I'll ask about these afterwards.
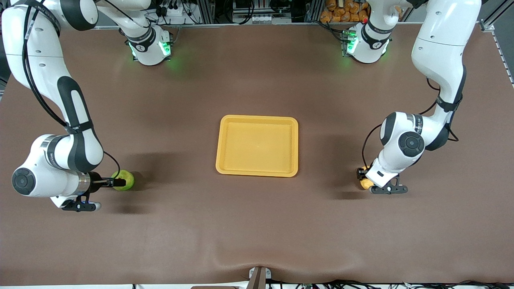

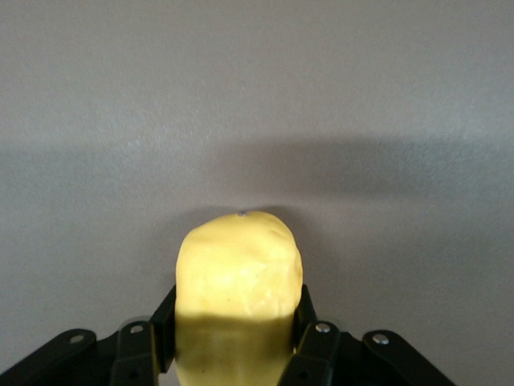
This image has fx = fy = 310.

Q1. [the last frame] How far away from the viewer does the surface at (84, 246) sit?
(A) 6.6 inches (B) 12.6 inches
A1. A

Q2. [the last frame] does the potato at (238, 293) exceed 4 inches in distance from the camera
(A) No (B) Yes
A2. B

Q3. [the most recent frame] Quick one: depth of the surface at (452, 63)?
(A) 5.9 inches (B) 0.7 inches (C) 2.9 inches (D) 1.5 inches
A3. A

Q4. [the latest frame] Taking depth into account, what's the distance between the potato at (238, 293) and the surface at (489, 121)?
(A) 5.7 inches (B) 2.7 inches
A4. A

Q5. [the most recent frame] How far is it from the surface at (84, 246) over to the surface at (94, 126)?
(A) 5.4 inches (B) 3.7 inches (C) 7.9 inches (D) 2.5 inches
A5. D

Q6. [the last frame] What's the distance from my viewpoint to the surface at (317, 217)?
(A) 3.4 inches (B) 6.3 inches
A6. B

